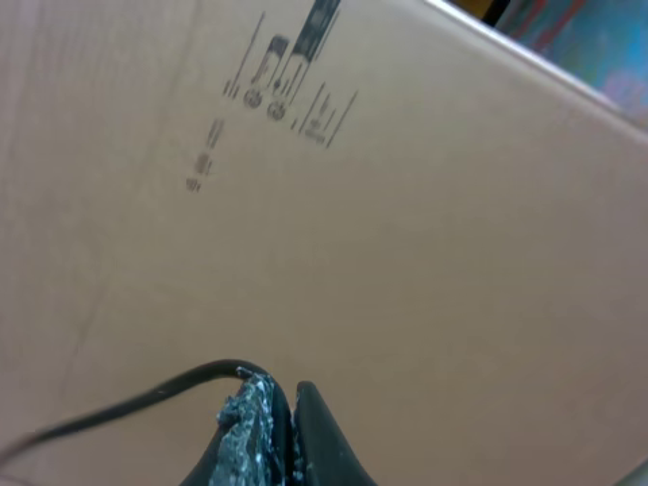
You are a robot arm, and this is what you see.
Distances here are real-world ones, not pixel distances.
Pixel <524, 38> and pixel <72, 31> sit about 1.633m from each other.
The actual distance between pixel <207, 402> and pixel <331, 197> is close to 0.315m.
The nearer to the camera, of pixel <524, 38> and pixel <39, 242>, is pixel <39, 242>.
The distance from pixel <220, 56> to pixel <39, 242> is 0.283m.
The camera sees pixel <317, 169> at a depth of 0.415m.
